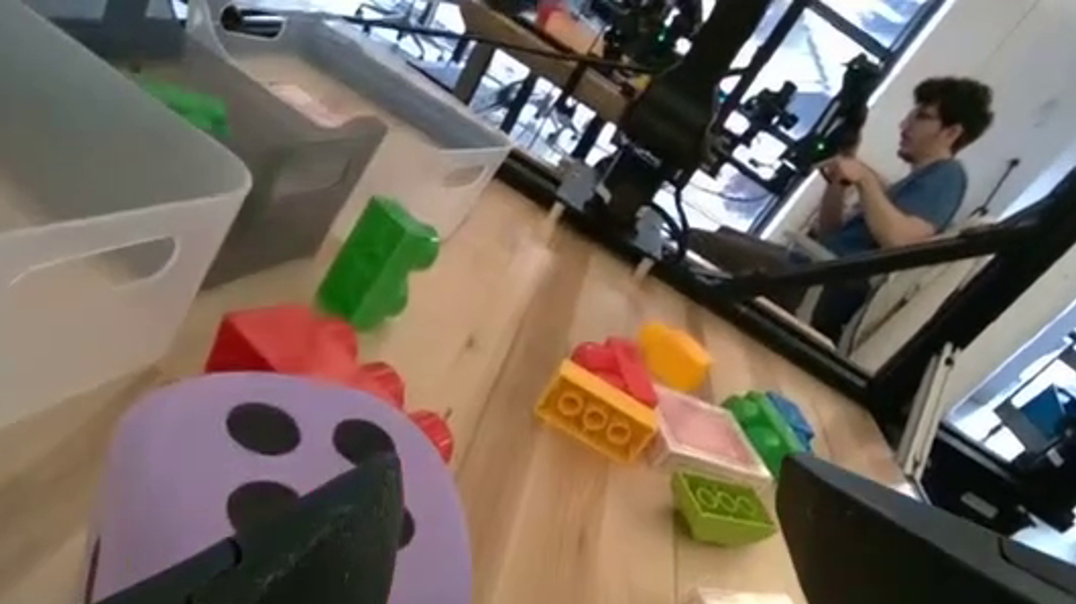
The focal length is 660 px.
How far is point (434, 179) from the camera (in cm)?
41.4
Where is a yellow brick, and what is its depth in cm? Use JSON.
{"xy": [584, 407], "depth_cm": 37.1}
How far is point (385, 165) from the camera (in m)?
0.376
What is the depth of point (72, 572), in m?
0.188
